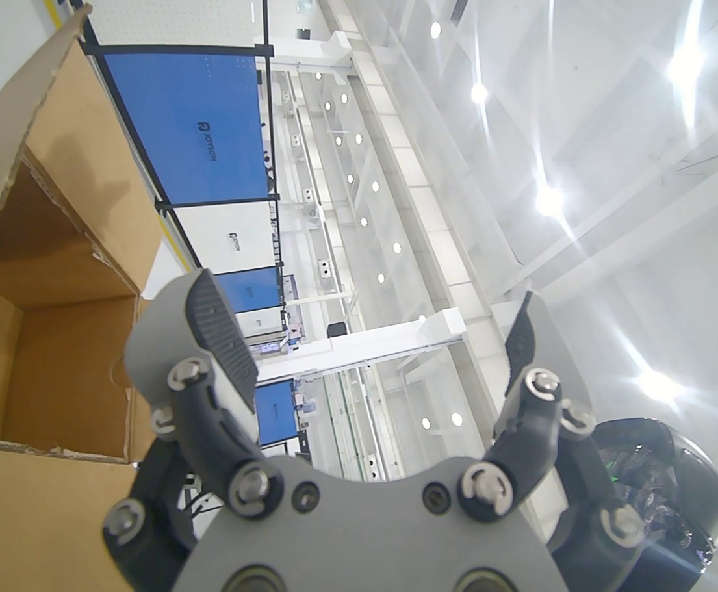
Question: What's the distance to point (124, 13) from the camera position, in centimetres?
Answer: About 159.7 centimetres from the camera.

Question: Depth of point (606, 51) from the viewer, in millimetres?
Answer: Looks like 2869 millimetres.

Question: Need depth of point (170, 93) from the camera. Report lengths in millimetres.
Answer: The camera is 2072 millimetres from point (170, 93).

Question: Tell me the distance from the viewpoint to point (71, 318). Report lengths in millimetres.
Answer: I'd say 428 millimetres.

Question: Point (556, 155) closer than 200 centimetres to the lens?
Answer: No.

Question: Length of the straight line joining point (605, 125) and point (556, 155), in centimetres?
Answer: It comes to 63.7 centimetres.

